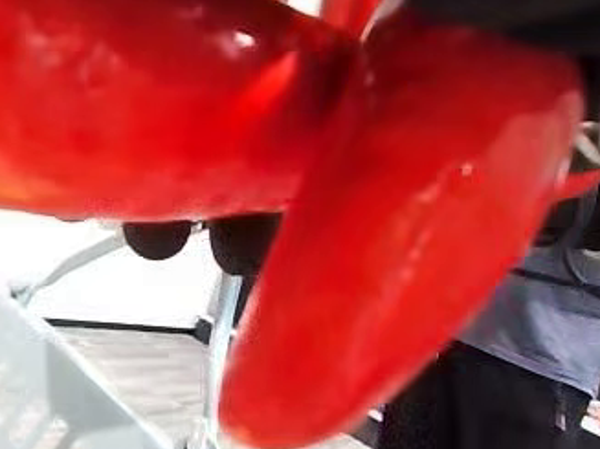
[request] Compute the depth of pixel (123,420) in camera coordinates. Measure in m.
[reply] around 0.189 meters
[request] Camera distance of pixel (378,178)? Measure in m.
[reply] around 0.069 meters
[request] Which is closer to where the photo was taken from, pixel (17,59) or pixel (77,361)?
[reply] pixel (17,59)
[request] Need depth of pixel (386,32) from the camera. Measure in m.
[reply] around 0.080 meters
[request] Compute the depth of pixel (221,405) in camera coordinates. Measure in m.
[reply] around 0.085 meters
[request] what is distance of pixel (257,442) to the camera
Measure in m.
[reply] around 0.078 meters
